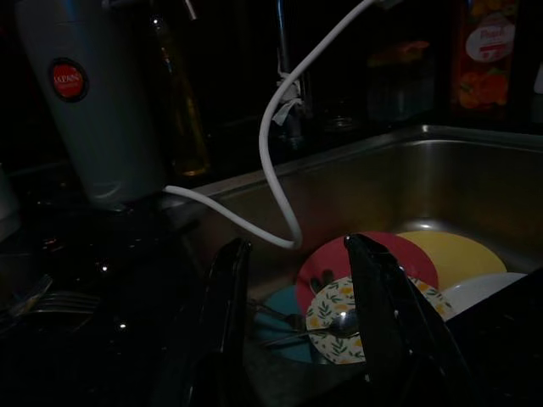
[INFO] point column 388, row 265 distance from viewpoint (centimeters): 8.8
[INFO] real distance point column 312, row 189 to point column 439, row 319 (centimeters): 51.7
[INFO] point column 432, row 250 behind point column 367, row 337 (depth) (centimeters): 52.4
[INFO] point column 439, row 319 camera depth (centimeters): 7.3
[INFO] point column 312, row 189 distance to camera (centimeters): 58.6
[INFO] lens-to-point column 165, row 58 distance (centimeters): 46.7
